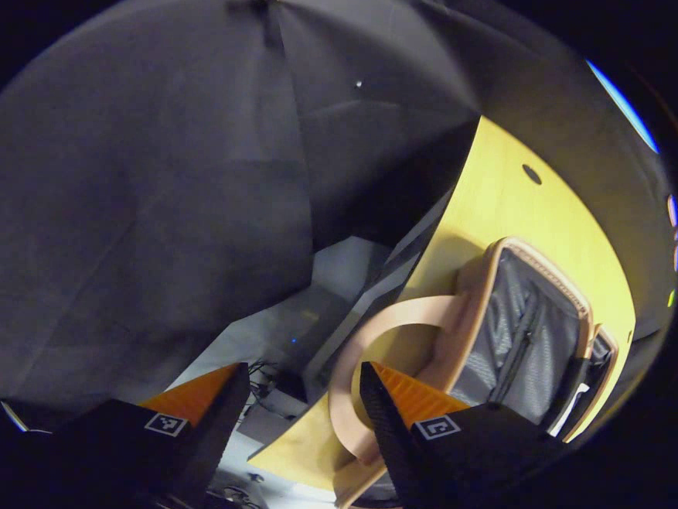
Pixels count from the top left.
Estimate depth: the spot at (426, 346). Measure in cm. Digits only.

20.8

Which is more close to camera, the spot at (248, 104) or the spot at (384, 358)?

spot at (384, 358)

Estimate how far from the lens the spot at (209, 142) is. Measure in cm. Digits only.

27.2

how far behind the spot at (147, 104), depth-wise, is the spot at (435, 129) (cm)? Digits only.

32.8

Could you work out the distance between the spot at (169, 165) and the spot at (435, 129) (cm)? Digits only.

55.8

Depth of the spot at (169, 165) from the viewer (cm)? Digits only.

25.6

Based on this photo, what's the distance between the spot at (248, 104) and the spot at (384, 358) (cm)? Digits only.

37.6

